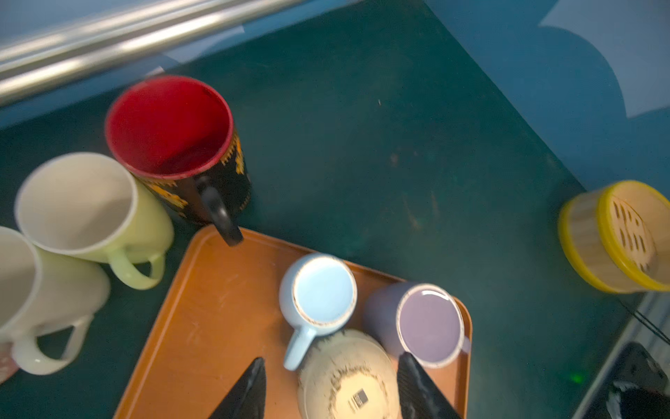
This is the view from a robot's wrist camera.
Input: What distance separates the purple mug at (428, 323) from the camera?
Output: 233 millimetres from the camera.
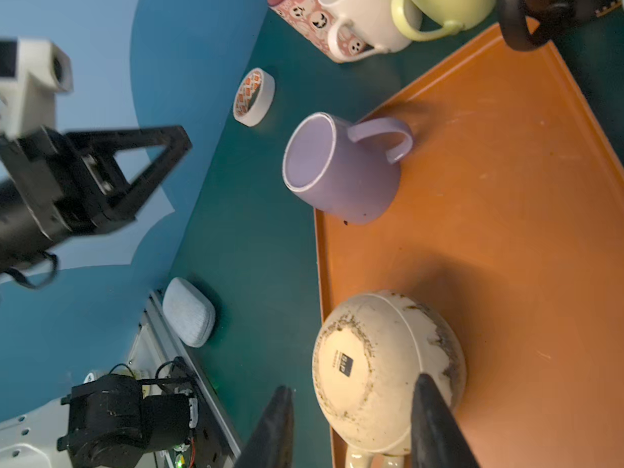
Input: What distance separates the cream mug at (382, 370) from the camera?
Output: 207 millimetres from the camera.
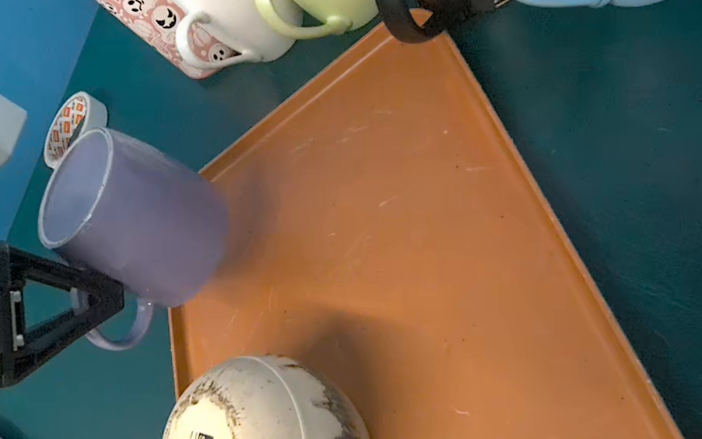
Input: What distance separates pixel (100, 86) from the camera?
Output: 636 millimetres from the camera.
